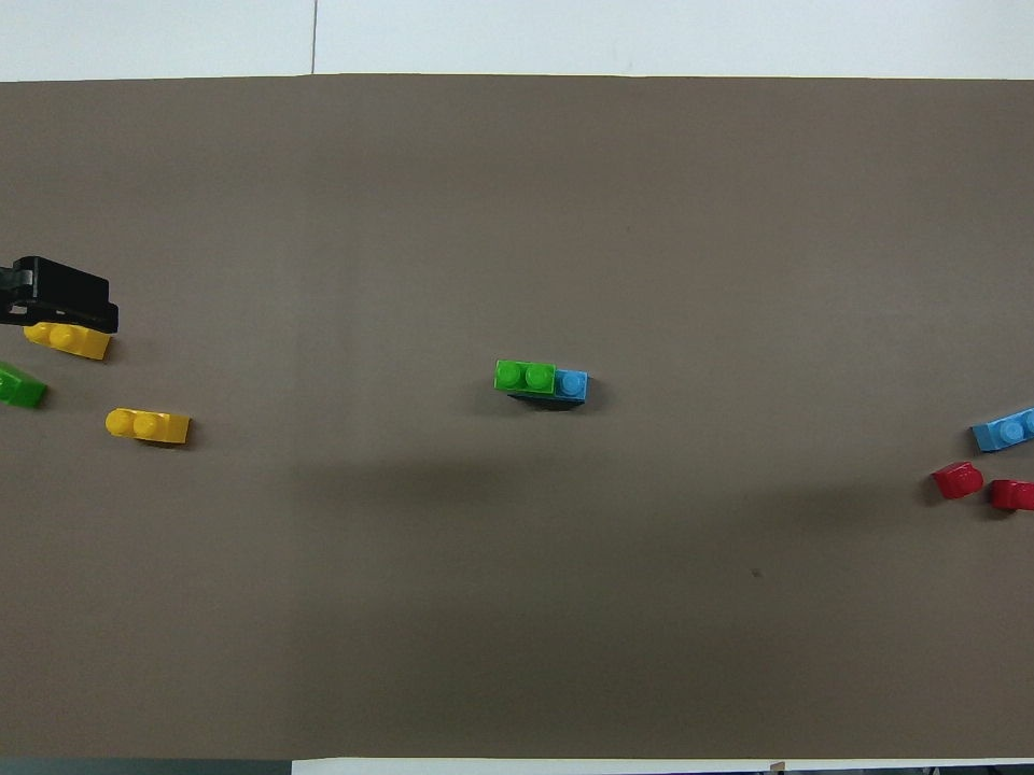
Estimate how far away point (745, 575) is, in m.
0.836
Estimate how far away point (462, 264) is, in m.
0.879
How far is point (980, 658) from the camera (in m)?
0.820
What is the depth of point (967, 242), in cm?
87.8
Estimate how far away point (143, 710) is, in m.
0.813
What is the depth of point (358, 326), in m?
0.873
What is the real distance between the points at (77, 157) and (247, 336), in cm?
31.1
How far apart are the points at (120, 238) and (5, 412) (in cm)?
23.8
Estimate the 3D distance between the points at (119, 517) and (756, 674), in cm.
74.3
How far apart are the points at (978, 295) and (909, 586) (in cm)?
34.9
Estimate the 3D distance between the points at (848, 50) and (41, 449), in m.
1.069
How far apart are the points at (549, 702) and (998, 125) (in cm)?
85.6
